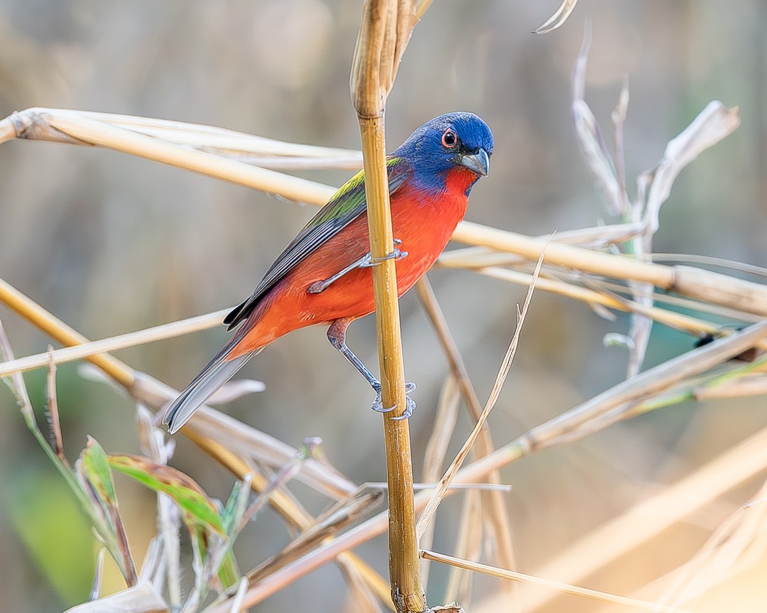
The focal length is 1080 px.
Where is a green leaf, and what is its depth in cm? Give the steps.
Position in the image: (171, 487)
Endpoints: (111, 455), (223, 529)
Apparent size = √((223 − 111)² + (529 − 455)²) = 134 px
Actual size ≈ 4.2 cm
Depth = focal length × actual size / apparent size = 1080 × 4.2 / 134 = 33.9 cm
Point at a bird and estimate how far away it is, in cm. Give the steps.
Position in the image: (346, 257)
Endpoints: (169, 429), (489, 128)
Apparent size = √((489 − 169)² + (429 − 128)²) = 439 px
Actual size ≈ 12.5 cm
Depth = focal length × actual size / apparent size = 1080 × 12.5 / 439 = 30.8 cm
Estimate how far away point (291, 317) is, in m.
0.312
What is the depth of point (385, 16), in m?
0.224
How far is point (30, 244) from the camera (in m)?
0.504
